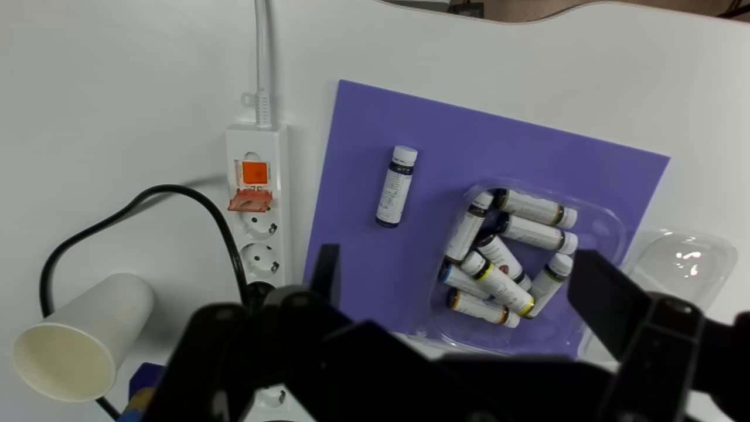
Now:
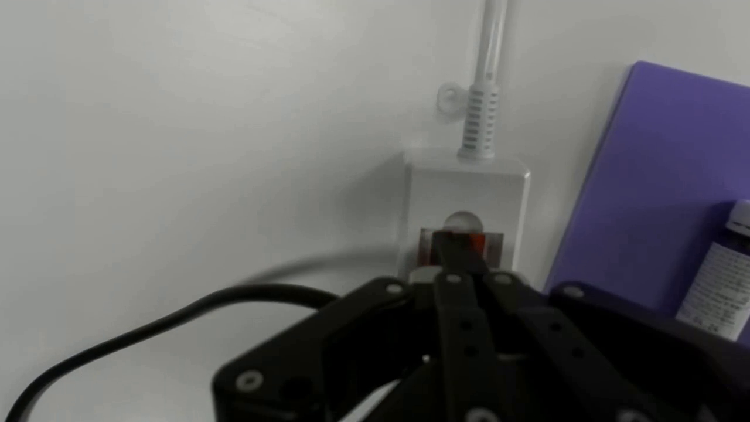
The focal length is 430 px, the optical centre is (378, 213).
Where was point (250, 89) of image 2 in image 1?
[155, 92]
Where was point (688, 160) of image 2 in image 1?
[373, 127]
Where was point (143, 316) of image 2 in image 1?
[110, 211]
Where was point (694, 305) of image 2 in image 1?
[381, 197]
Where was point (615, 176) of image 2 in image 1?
[340, 134]
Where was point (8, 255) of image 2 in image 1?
[34, 179]
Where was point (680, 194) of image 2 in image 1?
[373, 143]
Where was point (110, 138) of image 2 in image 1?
[85, 116]
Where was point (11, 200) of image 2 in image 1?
[35, 149]
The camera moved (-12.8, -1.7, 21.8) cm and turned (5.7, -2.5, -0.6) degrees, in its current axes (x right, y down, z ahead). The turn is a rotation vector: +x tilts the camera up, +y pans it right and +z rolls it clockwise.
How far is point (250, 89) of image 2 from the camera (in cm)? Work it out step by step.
Match in image 1: (155, 92)
Lens distortion: small
With the camera's turn undone = (155, 92) rotated by (-5.7, 2.5, 0.6) degrees = (184, 137)
Disparity in x = 184 - 250 = -66 px
Pixels from centre = 184 - 378 = -194 px
Depth = (focal length × move right - pixels from centre × move ahead) / disparity = (430 × (-12.8) - (-194) × 21.8) / (-66) = (-5504 - (-4229.2)) / (-66) = -1274.8 / (-66) = 19.3 cm
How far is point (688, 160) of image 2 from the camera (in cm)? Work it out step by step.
Match in image 1: (373, 127)
Lens distortion: small
With the camera's turn undone = (373, 127) rotated by (-5.7, 2.5, 0.6) degrees = (392, 171)
Disparity in x = 392 - 688 = -296 px
Pixels from centre = 392 - 378 = 14 px
Depth = (focal length × move right - pixels from centre × move ahead) / disparity = (430 × (-12.8) - 14 × 21.8) / (-296) = (-5504 - 305.2) / (-296) = -5809.2 / (-296) = 19.6 cm
